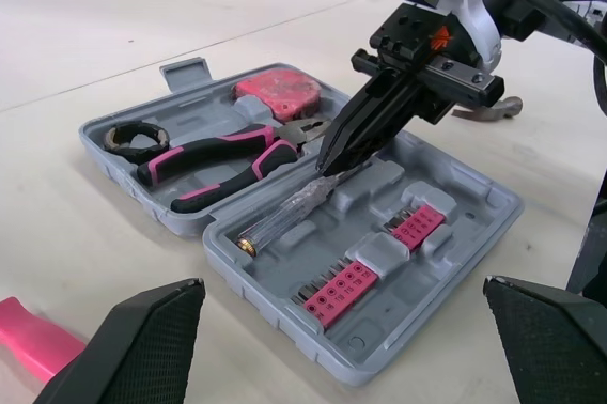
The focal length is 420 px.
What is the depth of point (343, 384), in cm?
20.2
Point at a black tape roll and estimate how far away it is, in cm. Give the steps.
Location: (123, 133)
Edges: (104, 143), (168, 143)
Size in pixels = 168 - 104 = 64 px
True size ~ 4.0 cm
Distance = focal length * true size / size in pixels = 420 * 4.0 / 64 = 26.2 cm
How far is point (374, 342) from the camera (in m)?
0.21
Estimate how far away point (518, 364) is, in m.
0.09
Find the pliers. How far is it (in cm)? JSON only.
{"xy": [279, 144], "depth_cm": 29.2}
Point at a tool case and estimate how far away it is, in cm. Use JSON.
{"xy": [410, 175], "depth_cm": 31.3}
